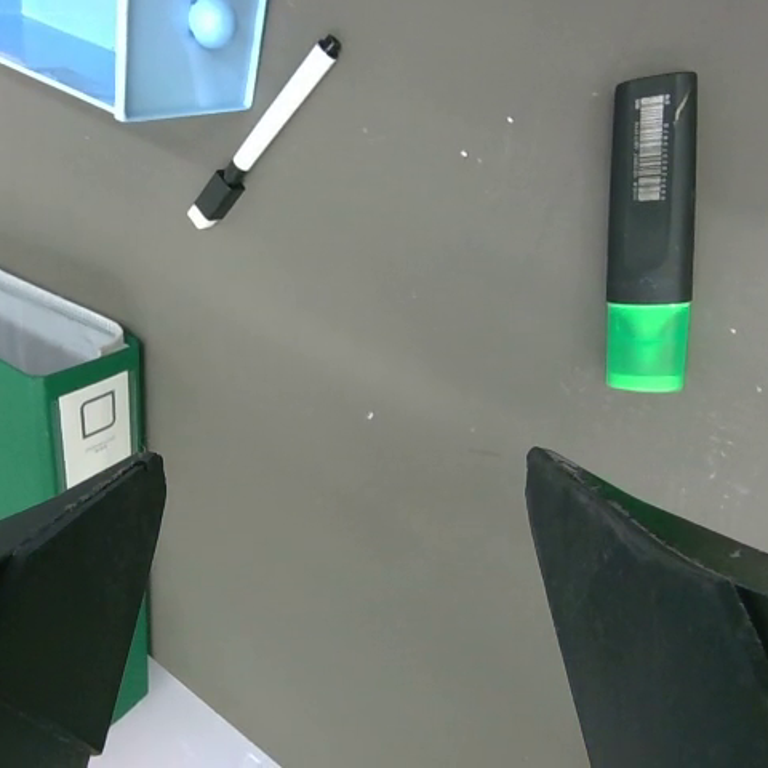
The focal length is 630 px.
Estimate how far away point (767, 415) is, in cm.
22.0
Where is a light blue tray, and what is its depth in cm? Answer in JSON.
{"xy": [128, 56], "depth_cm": 22.3}
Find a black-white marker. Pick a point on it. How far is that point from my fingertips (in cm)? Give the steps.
Where the fingertips would meet: pixel (341, 465), depth ≈ 14.9 cm
Black-white marker: pixel (224, 188), depth ≈ 30.1 cm
Ahead = object depth - fingertip depth = 30.1 - 14.9 = 15.2 cm
Right of the fingertips ≈ -5.5 cm
Down from the fingertips ≈ -11.4 cm
Total distance = sqrt(ahead^2 + right^2 + down^2) = sqrt(15.2^2 + (-5.5)^2 + (-11.4)^2) = 19.8 cm
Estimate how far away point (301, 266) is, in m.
0.304
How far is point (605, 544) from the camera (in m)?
0.101
